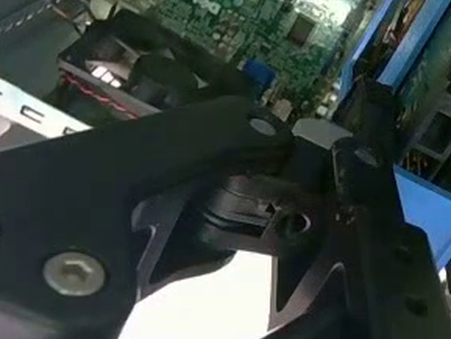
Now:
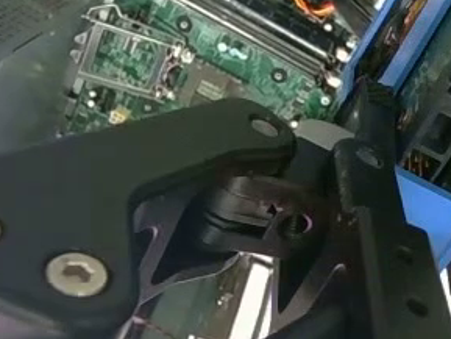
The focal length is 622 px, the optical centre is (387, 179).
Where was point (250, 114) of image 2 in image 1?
on the gripper
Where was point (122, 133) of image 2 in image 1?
on the gripper
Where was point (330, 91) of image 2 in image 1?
out of view
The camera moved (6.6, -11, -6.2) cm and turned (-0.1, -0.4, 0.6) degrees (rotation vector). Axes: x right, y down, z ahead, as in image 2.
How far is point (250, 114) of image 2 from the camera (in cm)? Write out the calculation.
Same point in image 1: it moves with the camera, so can't triangulate
Depth by eye ~ 11.3 cm
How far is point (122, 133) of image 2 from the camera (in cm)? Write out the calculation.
Same point in image 1: it moves with the camera, so can't triangulate
Depth by eye ~ 9.0 cm
